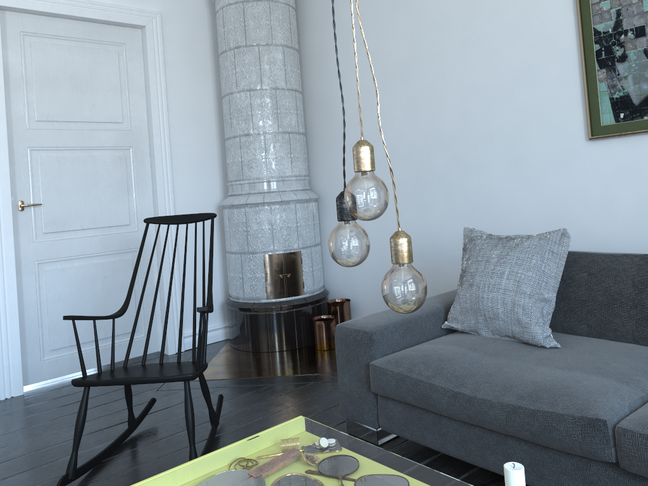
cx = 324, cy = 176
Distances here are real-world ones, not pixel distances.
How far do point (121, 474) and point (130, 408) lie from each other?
370 millimetres

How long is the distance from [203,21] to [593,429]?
3.77 meters

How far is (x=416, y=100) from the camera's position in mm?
3525

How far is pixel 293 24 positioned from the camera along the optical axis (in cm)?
414

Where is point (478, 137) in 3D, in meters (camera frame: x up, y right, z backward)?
(0.23, 0.89, -3.19)

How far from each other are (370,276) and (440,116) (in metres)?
1.24

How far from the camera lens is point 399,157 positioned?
12.0 ft

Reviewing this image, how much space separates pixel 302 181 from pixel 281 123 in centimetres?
45

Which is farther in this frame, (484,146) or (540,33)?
(484,146)

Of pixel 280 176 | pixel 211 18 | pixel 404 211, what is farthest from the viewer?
pixel 211 18

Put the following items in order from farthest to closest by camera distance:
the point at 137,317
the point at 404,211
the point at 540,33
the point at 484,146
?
the point at 404,211, the point at 484,146, the point at 540,33, the point at 137,317

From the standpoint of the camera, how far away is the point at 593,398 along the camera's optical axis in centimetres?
168

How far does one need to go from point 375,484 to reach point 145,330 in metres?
7.97

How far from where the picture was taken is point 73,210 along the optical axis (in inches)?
144

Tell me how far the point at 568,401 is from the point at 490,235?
3.27 ft

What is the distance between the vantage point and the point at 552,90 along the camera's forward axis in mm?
2849

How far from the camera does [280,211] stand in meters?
3.87

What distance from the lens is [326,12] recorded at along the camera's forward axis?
4.13 m

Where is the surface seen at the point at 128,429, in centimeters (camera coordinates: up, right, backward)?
(-117, -90, -257)

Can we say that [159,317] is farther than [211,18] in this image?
No

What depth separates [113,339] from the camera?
2522 millimetres

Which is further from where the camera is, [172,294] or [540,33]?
[172,294]

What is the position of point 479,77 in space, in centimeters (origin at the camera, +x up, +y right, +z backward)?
(56, 89, -317)
